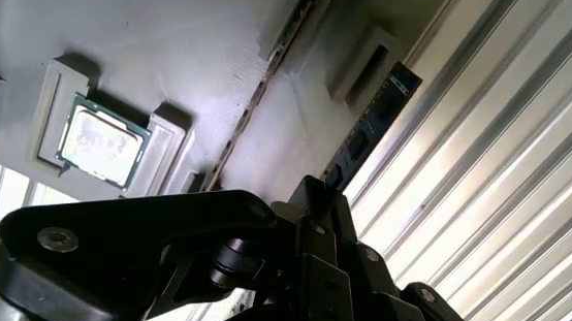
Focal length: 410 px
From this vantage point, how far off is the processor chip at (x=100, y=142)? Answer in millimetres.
About 197mm.
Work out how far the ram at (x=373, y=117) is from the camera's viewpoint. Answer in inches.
Around 5.4in.
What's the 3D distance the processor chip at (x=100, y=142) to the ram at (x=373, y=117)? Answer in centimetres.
The distance is about 13.5cm.
